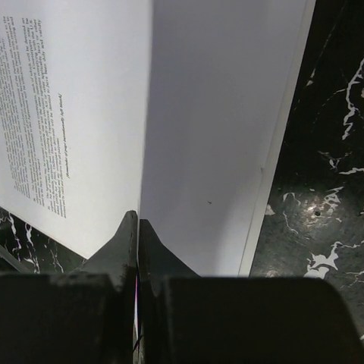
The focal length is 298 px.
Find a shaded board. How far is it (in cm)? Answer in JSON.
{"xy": [222, 152], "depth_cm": 15.1}
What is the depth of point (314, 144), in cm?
12.8
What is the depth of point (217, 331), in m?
0.028
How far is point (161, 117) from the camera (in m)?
0.161
